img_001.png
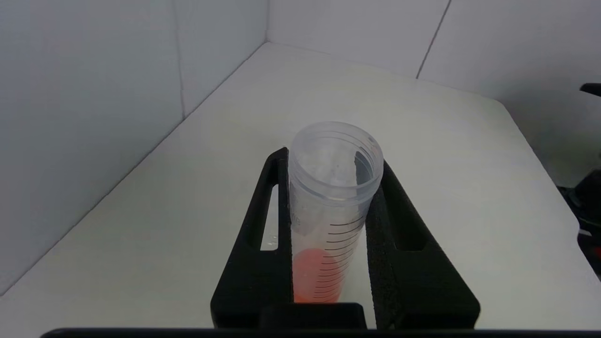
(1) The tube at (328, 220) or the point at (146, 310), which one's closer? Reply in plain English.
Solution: The tube at (328, 220) sits closer.
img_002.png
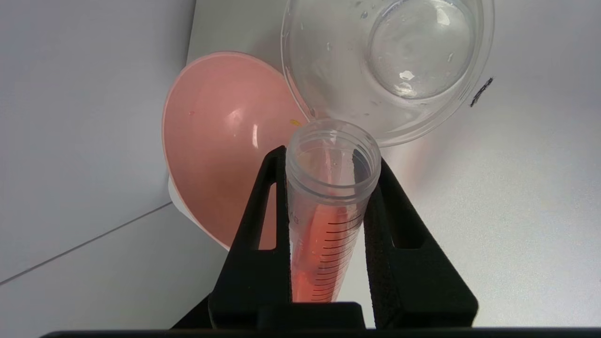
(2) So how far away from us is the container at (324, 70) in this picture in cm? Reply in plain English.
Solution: The container at (324, 70) sits about 16.6 centimetres away.
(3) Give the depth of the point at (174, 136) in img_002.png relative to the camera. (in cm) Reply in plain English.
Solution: I'd say 24.7 centimetres.
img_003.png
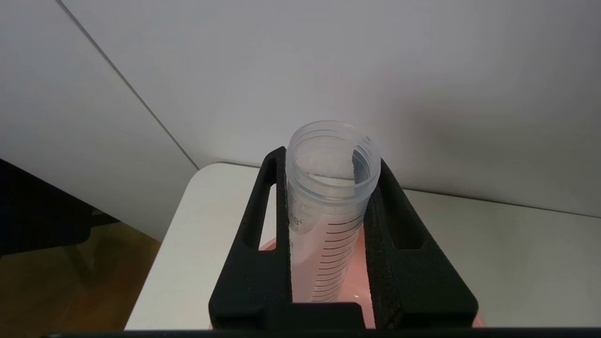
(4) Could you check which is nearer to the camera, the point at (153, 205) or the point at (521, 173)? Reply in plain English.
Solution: It's the point at (521, 173).
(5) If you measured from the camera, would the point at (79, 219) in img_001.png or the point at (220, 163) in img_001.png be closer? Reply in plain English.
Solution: Going with the point at (79, 219) in img_001.png.
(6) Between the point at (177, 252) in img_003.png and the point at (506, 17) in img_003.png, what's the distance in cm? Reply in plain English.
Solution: ~28.4 centimetres
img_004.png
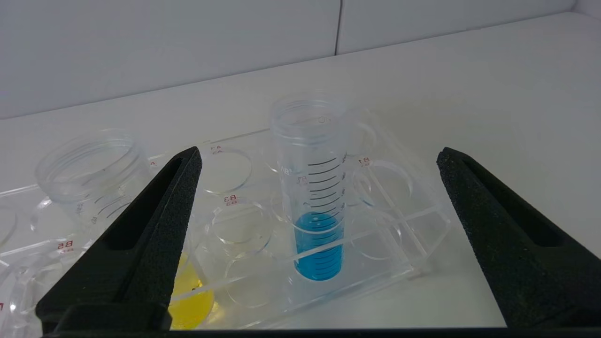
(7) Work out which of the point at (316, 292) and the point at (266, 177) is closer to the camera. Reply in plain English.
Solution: The nearer one is the point at (316, 292).
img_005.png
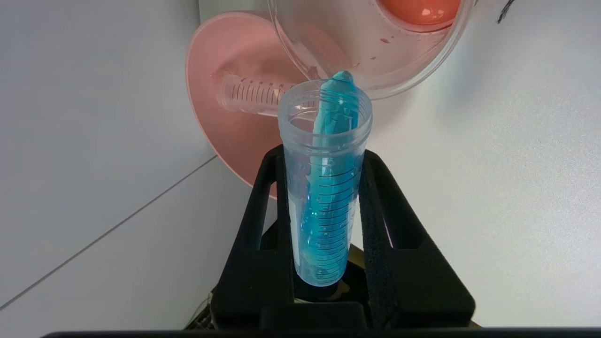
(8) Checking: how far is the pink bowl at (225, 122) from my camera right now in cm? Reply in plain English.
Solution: It's 28.2 centimetres away.
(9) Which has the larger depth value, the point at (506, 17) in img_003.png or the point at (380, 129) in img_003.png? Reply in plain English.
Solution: It would be the point at (380, 129) in img_003.png.
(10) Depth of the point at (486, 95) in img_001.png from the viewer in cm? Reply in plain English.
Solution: Around 69.1 centimetres.
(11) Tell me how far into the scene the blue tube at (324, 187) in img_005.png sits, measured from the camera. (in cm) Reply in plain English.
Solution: I'd say 11.3 centimetres.
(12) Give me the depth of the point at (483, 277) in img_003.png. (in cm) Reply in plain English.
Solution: Close to 23.0 centimetres.
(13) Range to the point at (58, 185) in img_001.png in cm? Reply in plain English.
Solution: 26.8 centimetres, roughly.
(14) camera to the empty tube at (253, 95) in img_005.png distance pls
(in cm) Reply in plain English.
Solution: About 24.6 centimetres from the camera.
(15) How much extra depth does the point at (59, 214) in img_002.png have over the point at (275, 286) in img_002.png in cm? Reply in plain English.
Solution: 20.9 centimetres behind.
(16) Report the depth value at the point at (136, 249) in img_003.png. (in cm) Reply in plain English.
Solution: Somewhere near 109.5 centimetres.
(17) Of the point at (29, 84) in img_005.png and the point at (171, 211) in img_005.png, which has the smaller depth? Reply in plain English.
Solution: The nearer one is the point at (29, 84) in img_005.png.
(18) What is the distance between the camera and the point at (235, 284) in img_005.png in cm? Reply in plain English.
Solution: 7.1 centimetres from the camera.
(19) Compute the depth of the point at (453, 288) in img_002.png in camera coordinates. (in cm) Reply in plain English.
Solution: Depth: 6.6 centimetres.
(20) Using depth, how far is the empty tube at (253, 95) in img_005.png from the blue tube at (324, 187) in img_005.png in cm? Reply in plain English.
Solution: Roughly 15.5 centimetres in a straight line.
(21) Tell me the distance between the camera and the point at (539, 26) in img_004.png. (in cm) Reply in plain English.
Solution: The depth is 41.1 centimetres.
